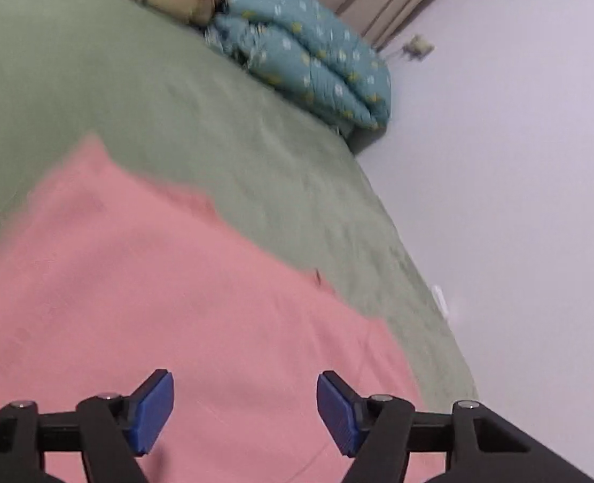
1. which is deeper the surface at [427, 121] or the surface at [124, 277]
the surface at [427, 121]
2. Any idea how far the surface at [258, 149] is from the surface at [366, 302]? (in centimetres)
31.9cm
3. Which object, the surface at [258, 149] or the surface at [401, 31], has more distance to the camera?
the surface at [401, 31]
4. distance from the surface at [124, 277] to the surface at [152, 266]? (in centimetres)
3.2cm
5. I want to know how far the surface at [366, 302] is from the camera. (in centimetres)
59.0cm
